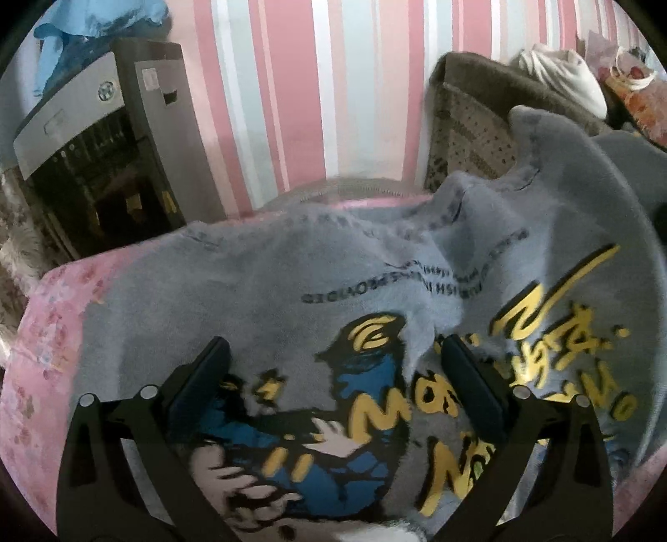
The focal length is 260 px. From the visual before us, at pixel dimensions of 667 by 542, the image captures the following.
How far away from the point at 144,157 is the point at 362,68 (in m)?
0.55

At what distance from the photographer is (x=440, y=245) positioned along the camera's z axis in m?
0.15

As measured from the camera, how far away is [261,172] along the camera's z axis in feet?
2.27

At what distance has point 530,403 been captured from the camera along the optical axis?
53 mm

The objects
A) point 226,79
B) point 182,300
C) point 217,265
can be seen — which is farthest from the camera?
point 226,79

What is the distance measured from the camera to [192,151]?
0.51 meters

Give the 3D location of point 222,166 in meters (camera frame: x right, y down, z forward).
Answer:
(-0.317, -0.291, 0.651)

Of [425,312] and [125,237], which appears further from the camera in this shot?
[125,237]

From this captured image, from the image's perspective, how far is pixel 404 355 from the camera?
108mm

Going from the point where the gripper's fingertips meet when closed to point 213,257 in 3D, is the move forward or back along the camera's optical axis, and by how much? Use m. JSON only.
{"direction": "forward", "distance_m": 0.030}

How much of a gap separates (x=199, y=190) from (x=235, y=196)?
17.4 cm

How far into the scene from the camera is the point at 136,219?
0.41 meters

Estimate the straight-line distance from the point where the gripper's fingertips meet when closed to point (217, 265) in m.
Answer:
0.09

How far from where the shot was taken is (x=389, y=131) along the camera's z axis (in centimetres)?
65.4

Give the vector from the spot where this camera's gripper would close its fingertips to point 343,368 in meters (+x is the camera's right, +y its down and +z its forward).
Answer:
(0.005, 0.009, -0.025)

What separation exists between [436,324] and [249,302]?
10.0cm

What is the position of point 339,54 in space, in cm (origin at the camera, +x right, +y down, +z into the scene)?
(1.4, -53.0, 47.7)

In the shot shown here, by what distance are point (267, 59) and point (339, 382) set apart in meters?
0.68

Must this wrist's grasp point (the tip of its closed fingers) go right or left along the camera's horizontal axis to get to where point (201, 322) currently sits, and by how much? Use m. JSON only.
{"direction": "left", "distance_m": 0.071}

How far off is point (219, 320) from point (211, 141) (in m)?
0.66

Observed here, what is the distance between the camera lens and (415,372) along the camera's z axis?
0.10 meters

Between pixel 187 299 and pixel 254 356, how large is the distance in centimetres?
5.7

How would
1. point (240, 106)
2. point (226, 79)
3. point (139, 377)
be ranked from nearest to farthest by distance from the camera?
point (139, 377) < point (226, 79) < point (240, 106)

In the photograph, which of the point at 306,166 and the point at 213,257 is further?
the point at 306,166

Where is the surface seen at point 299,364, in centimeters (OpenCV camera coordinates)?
(-1.5, 4.3, 10.8)

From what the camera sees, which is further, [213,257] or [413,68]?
[413,68]

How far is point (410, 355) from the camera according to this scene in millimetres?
108
